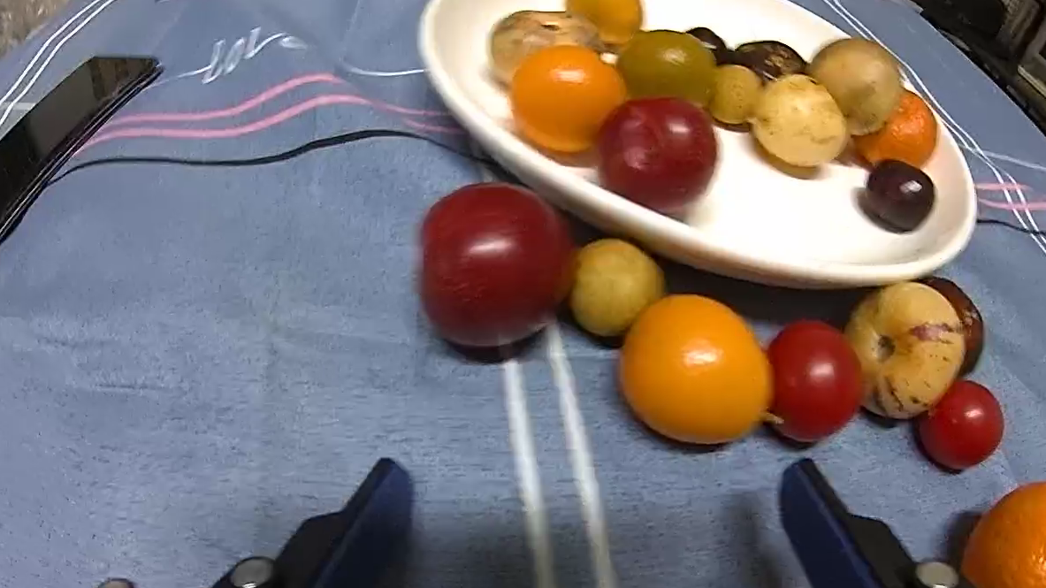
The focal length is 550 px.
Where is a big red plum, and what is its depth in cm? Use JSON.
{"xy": [492, 265], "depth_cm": 12.0}
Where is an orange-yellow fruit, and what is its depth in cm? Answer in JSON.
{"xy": [696, 371], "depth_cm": 12.0}
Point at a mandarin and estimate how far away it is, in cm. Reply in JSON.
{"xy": [1032, 539], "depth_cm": 9.4}
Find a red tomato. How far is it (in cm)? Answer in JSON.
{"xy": [815, 380], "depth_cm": 12.8}
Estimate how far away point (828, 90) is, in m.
0.194
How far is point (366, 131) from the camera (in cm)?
16.7
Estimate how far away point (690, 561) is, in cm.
11.8
